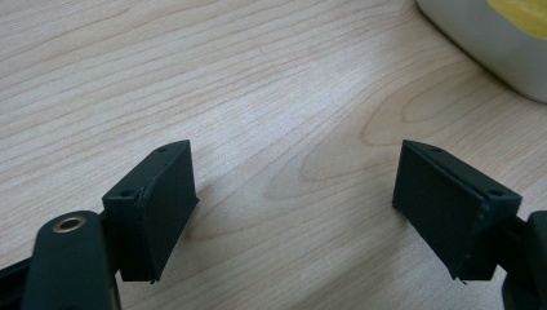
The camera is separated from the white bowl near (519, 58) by 11.5 cm.
